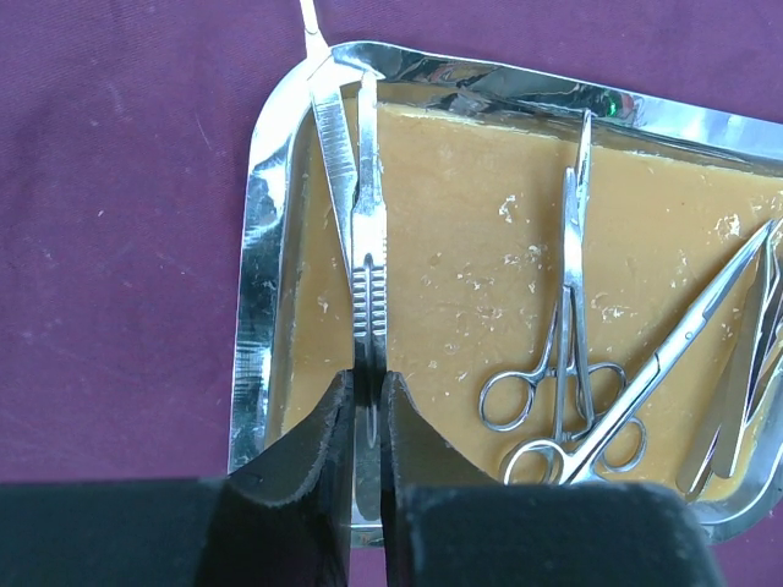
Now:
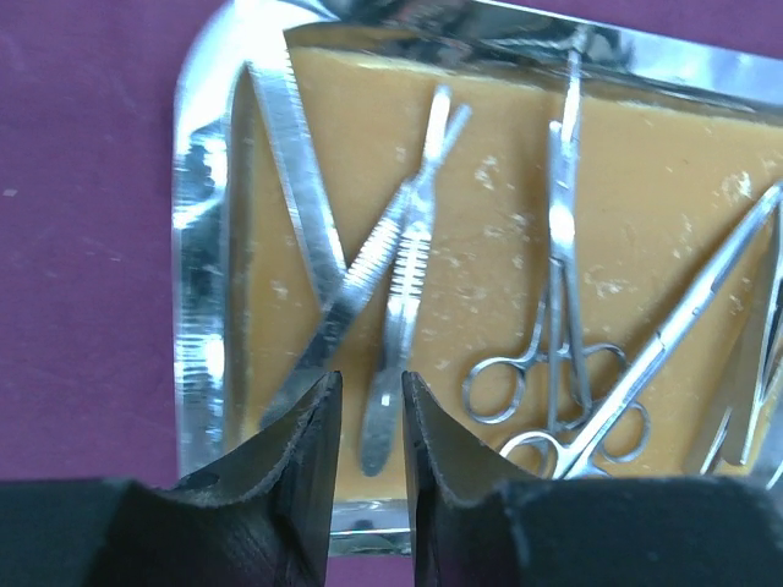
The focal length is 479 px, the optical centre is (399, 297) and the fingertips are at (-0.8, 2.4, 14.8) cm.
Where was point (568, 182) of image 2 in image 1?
[578, 219]
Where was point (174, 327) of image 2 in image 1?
[235, 334]
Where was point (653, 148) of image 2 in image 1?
[654, 191]
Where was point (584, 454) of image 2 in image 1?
[586, 462]
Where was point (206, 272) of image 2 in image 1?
[264, 287]
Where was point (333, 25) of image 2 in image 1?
[381, 82]
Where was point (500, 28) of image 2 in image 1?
[524, 88]
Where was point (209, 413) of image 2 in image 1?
[257, 412]
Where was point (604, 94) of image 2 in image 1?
[612, 145]
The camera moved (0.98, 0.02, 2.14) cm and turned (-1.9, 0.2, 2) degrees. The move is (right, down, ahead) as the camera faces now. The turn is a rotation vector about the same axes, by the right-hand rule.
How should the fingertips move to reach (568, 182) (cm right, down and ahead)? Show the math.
Same point in image 1: (578, 219)
Lens distortion: small
Corrected for the turn = (578, 219) rotated by (1.9, -0.2, -2) degrees = (574, 196)
Disparity in y = 196 - 182 = 14 px
Pixels from centre = 196 - 297 = -101 px
Depth = (focal length * move down - pixels from centre * move ahead) / disparity = (479 * 0.02 - (-101) * 2.14) / 14 = (9.58 - (-216.14)) / 14 = 225.72 / 14 = 16.1 cm
Right of the camera = (x - centre x) * depth / focal length = (568 - 399) * 16.1 / 479 = 5.7 cm
Down from the camera = (y - centre y) * depth / focal length = (182 - 297) * 16.1 / 479 = -3.9 cm
From the fingertips = (right, down, depth) - fingertips = (5.7, -3.9, 16.1) - (-0.8, 2.4, 14.8) = (6.5, -6.3, 1.3) cm
Would the fingertips close on that exact spot? no
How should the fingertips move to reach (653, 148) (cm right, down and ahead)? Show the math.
Same point in image 1: (654, 191)
Lens distortion: small
Corrected for the turn = (654, 191) rotated by (1.9, -0.2, -2) degrees = (650, 166)
Disparity in y = 166 - 148 = 18 px
Pixels from centre = 166 - 297 = -131 px
Depth = (focal length * move down - pixels from centre * move ahead) / disparity = (479 * 0.02 - (-131) * 2.14) / 18 = (9.58 - (-280.34)) / 18 = 289.92 / 18 = 16.1 cm
Right of the camera: about 8.7 cm
Down from the camera: about -5.1 cm
From the fingertips = (right, down, depth) - fingertips = (8.7, -5.1, 16.1) - (-0.8, 2.4, 14.8) = (9.5, -7.5, 1.3) cm
Would the fingertips close on that exact spot? no
